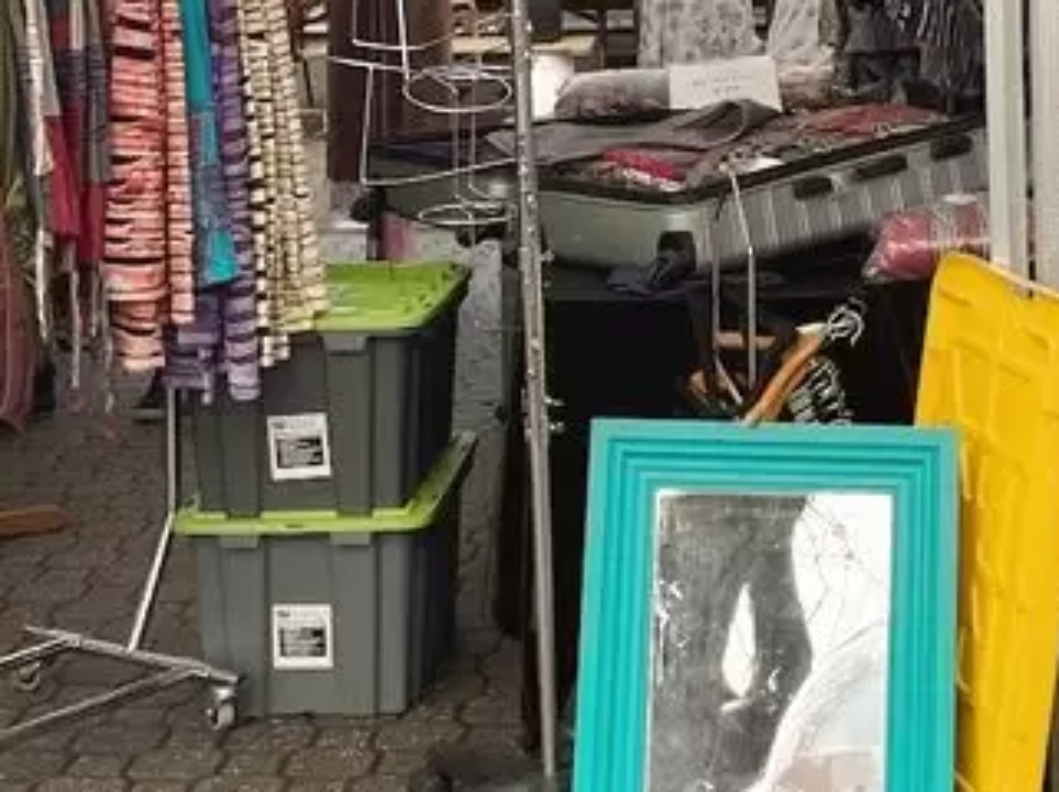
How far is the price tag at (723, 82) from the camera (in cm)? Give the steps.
Opposite edges: (666, 83), (779, 81)
True span ≈ 29.4 cm
Apparent span = √((779 - 666)² + (83 - 81)²) = 113 px
Focal length ≈ 2220 px
Depth = focal length × true span / apparent span = 2220 × 29.4 / 113 = 577.6 cm
